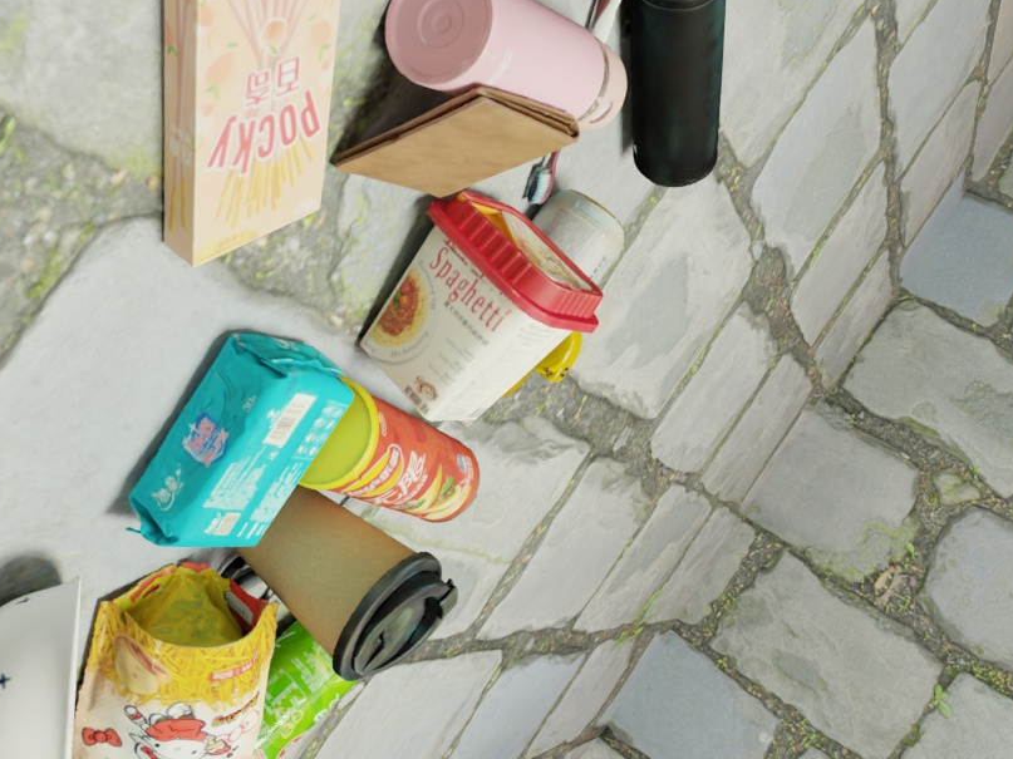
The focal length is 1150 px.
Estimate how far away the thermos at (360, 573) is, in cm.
73.7
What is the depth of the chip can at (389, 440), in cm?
79.9
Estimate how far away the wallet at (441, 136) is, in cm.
65.1
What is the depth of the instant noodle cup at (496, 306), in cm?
75.5
